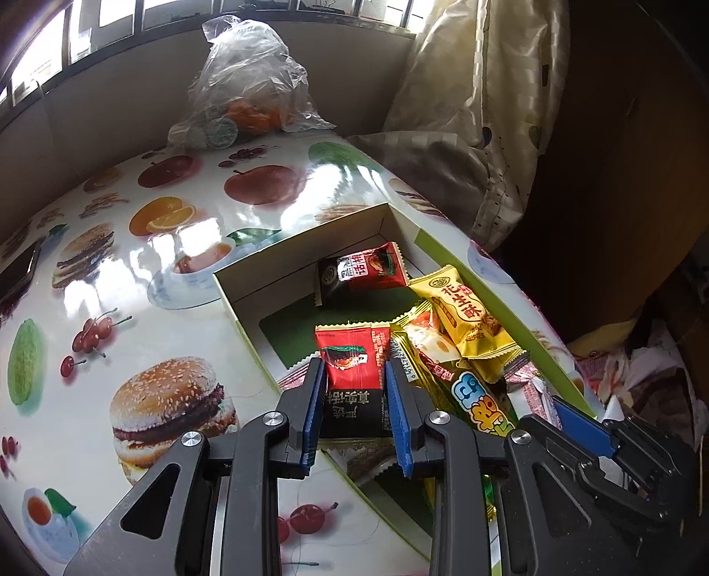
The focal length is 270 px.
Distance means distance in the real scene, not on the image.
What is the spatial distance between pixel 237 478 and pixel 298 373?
3.59 inches

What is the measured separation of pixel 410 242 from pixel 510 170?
42.5 cm

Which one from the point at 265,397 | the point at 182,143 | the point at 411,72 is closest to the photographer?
the point at 265,397

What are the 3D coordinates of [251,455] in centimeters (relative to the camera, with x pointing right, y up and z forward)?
(-2.8, -4.3, 6.2)

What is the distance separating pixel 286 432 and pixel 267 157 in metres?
0.33

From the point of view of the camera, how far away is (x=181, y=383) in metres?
0.14

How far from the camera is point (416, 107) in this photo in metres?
0.51

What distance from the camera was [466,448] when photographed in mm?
63

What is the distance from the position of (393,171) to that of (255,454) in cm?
55.3

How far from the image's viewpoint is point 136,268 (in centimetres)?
18.1

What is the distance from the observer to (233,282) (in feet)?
0.53

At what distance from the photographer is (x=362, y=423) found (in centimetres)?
10.6

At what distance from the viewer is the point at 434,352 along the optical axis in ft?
0.48

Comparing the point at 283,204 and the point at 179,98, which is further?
the point at 179,98

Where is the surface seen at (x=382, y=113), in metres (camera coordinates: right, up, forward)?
(0.071, 0.444, 0.547)

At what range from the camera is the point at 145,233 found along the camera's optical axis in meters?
0.20

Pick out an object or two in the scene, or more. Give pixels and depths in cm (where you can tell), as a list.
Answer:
- tablecloth (146, 248): 19.4 cm
- open cardboard box (306, 235): 18.1 cm
- yellow peanut-crisp packet (465, 315): 14.4 cm
- red-and-black snack packet (353, 363): 12.1 cm
- dark phone (18, 275)
- clear plastic bag (248, 93)

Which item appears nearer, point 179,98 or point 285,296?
point 285,296
